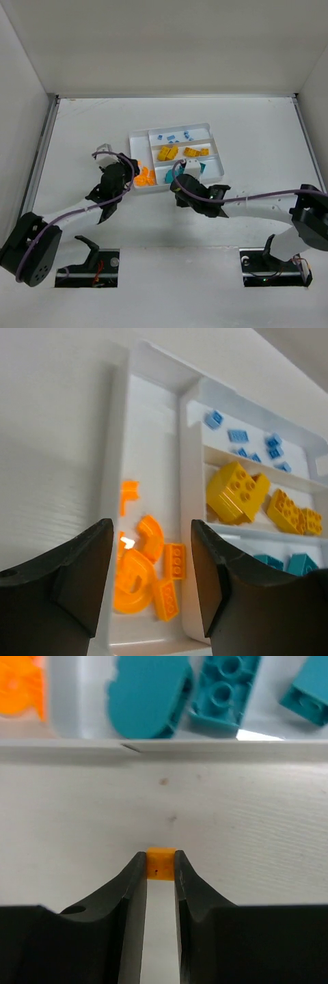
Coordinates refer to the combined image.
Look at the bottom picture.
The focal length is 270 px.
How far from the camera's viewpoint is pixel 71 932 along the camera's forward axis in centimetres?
4.3

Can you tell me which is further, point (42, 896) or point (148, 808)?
point (42, 896)

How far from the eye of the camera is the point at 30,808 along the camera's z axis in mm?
217

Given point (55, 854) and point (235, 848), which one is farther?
point (55, 854)

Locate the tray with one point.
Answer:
(224,749)

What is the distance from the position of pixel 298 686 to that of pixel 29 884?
0.772 feet

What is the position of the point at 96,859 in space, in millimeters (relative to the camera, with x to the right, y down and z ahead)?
(-52, 30, 210)

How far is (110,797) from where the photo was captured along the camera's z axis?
0.201 meters

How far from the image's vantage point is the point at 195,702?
0.154 meters

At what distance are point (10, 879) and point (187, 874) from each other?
0.620 feet

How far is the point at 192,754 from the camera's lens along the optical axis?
185 mm

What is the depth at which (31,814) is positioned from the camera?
8.56 inches

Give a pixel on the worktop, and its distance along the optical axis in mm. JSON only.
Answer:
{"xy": [258, 827], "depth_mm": 181}

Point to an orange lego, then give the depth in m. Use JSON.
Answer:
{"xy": [161, 865], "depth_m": 0.142}

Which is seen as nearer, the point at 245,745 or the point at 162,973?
the point at 245,745

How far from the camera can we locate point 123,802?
0.655 feet

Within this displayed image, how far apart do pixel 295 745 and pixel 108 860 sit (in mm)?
150

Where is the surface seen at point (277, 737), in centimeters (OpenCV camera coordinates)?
(7.2, -5.2, 17.0)

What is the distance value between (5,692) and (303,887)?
0.254 meters

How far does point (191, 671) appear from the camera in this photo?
15.1cm
